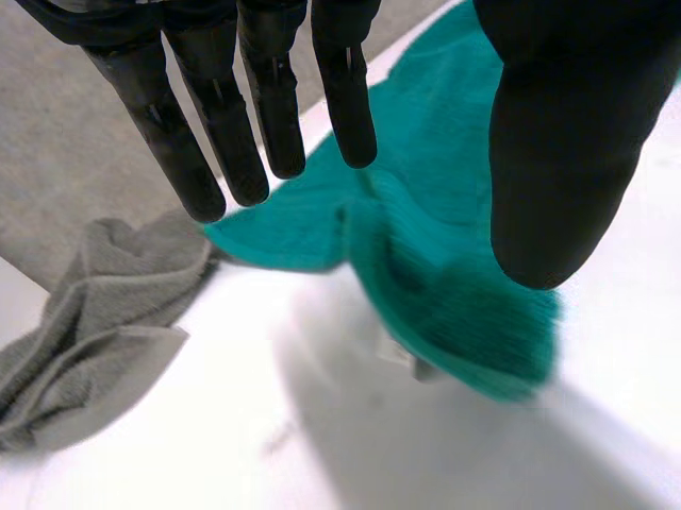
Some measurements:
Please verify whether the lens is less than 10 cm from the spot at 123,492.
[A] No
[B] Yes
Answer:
[A]
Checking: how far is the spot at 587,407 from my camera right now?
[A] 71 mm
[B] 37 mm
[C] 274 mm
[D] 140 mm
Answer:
[D]
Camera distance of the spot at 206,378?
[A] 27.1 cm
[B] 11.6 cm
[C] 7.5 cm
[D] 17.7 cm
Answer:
[A]
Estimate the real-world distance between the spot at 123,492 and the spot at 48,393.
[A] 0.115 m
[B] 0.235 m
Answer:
[A]
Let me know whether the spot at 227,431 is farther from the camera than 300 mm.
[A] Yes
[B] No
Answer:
[B]
